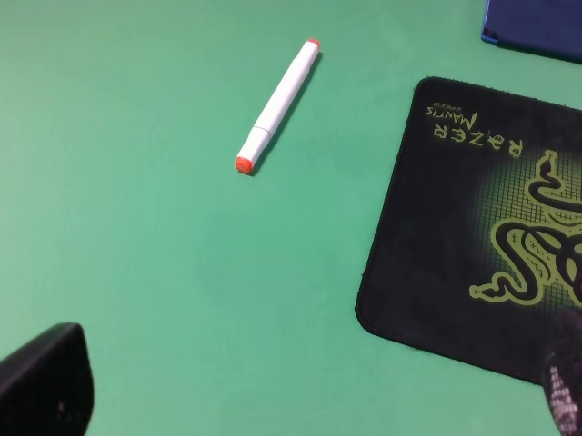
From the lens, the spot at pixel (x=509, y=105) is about 18.6 in away.
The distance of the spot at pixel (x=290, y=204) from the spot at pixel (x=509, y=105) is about 8.4 in.
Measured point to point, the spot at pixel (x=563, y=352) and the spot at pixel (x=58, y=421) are 3.5 in apart.
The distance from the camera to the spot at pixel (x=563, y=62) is 19.9 in.
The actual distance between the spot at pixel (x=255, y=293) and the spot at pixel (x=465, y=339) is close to 5.6 in.
